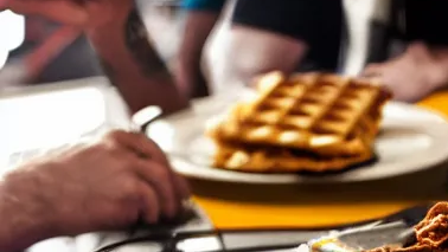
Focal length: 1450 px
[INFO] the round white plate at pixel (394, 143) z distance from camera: 47 in
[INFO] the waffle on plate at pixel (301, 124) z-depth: 46 in
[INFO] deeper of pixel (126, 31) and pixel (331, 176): pixel (126, 31)
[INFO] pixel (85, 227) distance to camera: 40 in
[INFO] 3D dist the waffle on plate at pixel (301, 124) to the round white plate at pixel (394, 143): 3 in
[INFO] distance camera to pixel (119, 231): 40 in
